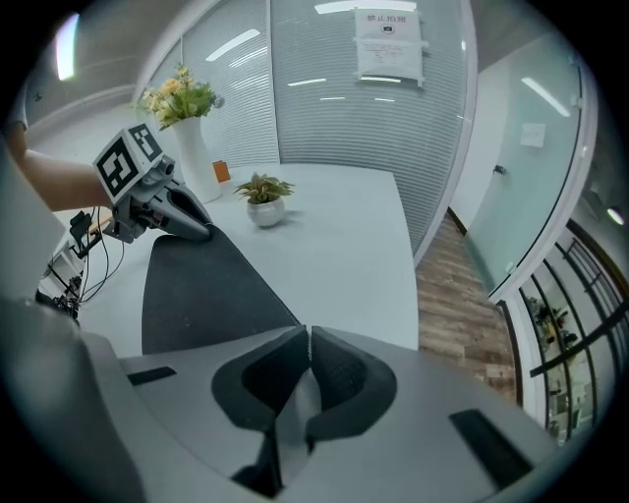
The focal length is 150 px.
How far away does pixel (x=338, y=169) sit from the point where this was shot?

About 60 centimeters.

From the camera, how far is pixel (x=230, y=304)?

About 13 centimeters.

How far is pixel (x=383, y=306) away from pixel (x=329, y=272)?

About 7 centimeters.

